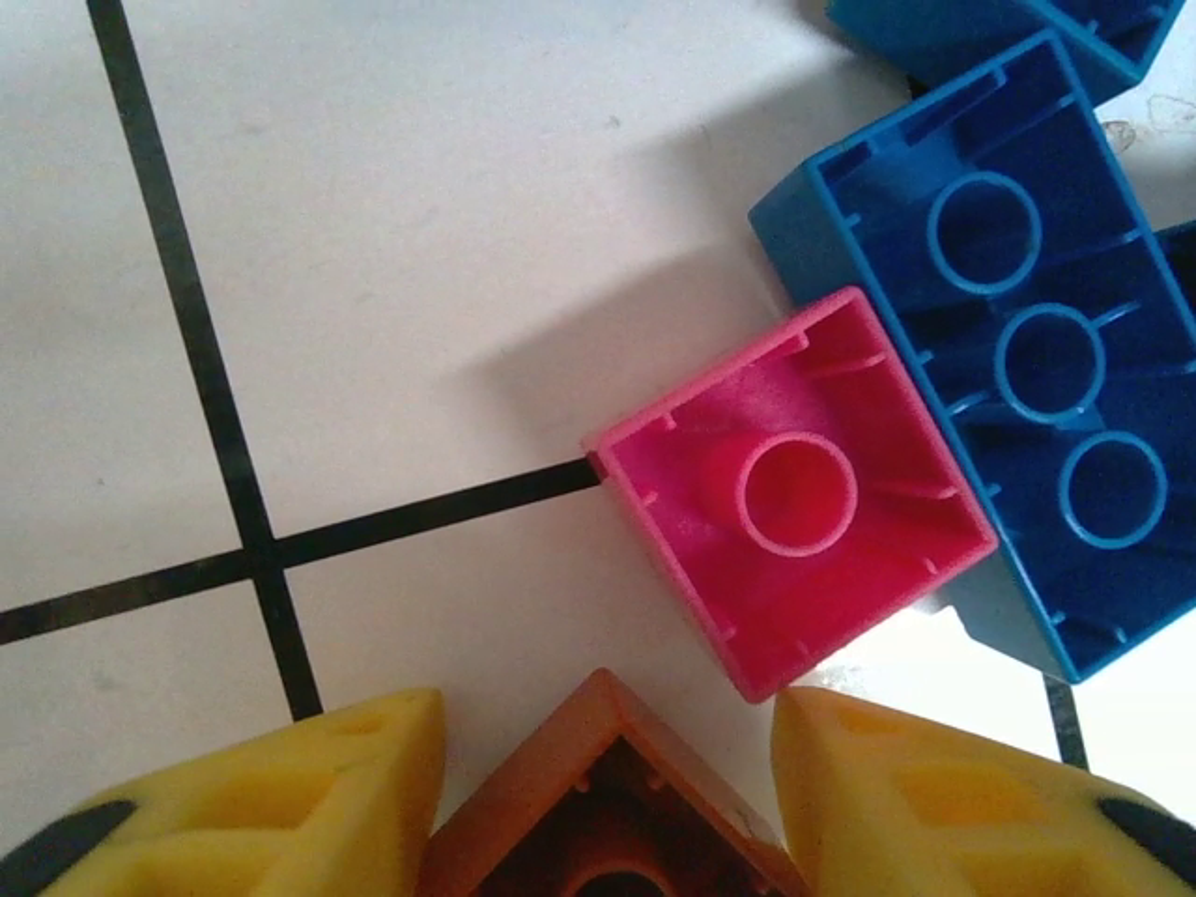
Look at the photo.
From the camera's view, the space between the pink lego at column 795, row 490 and the blue lego at column 978, row 210 lies on which side of the pink lego at column 795, row 490, left or right?
A) left B) right
Answer: B) right
Hit the pink lego at column 795, row 490 from its left side, as seen in the image: would it move toward the picture's middle?
A) no B) yes
Answer: A) no
Measuring in pixels up from the bottom edge of the photo, is the blue lego at column 978, row 210 at a lesser height than the pink lego at column 795, row 490?
A) no B) yes
Answer: A) no
